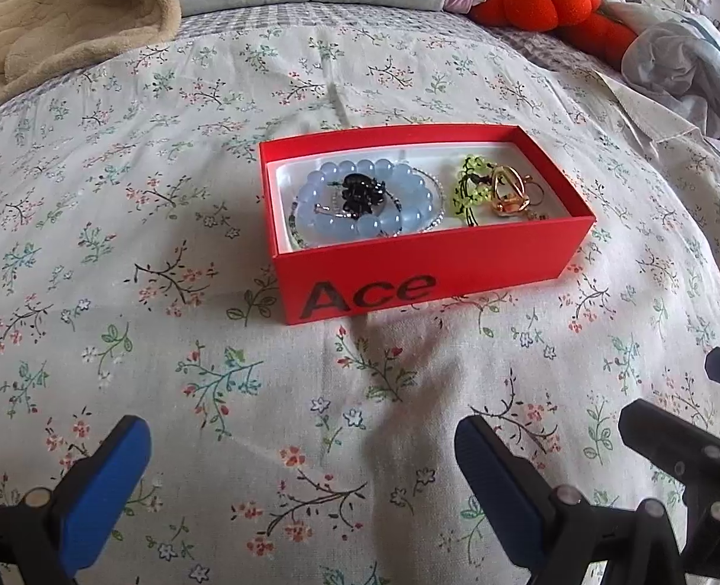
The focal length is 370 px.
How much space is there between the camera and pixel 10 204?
223 millimetres

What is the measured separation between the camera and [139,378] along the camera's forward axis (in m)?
0.16

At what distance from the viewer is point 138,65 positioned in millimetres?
337

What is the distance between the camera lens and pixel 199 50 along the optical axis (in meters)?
0.35

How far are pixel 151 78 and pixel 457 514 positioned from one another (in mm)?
522

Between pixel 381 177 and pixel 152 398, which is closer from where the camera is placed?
pixel 152 398

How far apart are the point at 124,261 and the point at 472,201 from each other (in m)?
0.21

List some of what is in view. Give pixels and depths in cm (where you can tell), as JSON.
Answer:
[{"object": "beige fleece garment", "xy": [7, 33]}, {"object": "bed", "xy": [256, 359], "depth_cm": 17.9}, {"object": "pale blue bead bracelet", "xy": [366, 205]}, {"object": "red box", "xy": [434, 288], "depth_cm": 19.3}, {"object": "orange plush", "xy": [546, 1]}]

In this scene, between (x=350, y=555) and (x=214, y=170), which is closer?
(x=350, y=555)

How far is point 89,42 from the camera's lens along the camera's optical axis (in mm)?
343

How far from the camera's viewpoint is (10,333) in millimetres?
159

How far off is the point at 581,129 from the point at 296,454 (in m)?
0.49

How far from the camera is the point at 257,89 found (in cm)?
35.9

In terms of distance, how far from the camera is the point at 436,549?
127 millimetres

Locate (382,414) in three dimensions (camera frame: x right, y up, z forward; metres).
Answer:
(0.012, -0.058, 0.168)

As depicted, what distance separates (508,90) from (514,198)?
1.007 feet

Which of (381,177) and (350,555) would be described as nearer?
(350,555)

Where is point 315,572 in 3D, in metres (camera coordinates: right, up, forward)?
(-0.014, -0.118, 0.120)
